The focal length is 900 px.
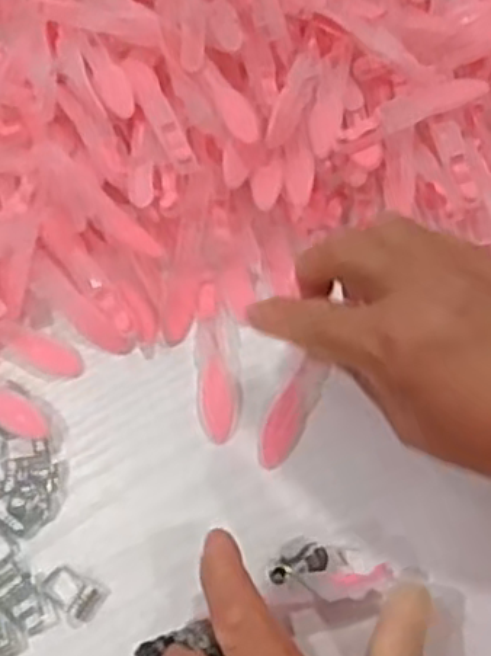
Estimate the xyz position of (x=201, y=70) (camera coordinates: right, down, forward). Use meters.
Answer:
(-0.020, -0.120, 0.423)

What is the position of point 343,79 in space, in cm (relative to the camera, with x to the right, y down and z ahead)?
(4.8, -12.0, 42.7)

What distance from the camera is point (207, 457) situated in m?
0.401

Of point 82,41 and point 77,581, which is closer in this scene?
point 77,581

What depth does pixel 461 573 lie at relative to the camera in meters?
0.360

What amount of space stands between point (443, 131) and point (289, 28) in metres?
0.098

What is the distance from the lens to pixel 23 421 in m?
0.416

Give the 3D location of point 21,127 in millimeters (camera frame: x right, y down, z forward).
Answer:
(-107, -98, 452)

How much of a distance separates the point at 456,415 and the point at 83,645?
0.182 metres

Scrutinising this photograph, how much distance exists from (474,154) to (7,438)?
0.800 ft

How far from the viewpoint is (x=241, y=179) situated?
1.353 ft

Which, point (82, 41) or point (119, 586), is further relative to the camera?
point (82, 41)

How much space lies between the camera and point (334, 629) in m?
0.361

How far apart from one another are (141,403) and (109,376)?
21mm

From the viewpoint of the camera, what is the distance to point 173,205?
0.411m

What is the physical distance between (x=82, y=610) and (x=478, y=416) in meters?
0.184

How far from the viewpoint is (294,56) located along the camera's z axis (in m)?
0.430

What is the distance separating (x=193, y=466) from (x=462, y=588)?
12.5cm

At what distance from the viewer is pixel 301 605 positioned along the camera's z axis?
0.365m

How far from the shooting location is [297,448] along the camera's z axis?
1.284ft
